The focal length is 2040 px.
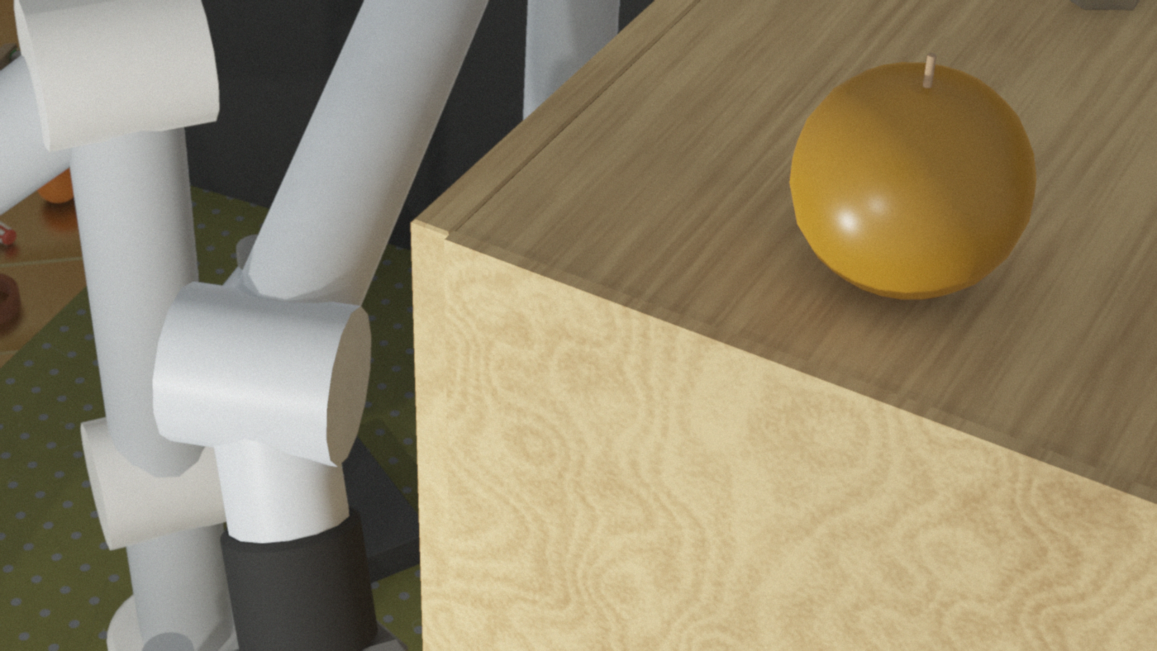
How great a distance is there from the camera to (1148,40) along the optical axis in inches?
28.79

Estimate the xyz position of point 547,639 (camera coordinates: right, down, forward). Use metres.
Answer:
(-0.011, 0.109, 0.710)

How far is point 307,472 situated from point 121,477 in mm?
346

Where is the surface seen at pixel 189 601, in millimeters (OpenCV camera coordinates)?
(-246, 175, 1287)

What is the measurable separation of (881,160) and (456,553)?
22.7cm

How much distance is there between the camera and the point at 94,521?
57.73 inches

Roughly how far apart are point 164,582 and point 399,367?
1.241ft

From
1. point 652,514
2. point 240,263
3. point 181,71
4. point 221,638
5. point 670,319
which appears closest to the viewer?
point 670,319

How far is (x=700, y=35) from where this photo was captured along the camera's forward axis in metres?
0.725

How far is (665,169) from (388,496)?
0.831 meters

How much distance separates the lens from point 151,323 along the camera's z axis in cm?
113.2

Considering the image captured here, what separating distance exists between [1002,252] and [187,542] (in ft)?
2.554

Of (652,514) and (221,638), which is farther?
(221,638)

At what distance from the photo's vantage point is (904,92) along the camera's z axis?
0.578 metres

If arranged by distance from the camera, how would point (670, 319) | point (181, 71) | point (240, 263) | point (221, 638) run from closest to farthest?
point (670, 319), point (181, 71), point (221, 638), point (240, 263)

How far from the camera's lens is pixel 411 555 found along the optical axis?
1432 mm

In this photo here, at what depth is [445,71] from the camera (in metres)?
0.973

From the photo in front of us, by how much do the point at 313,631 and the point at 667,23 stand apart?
337mm

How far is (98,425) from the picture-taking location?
1.228 metres

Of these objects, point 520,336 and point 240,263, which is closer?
point 520,336

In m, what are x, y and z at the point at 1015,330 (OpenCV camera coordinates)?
(0.129, 0.001, 0.600)

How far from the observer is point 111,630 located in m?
1.341

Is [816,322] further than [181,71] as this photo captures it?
No
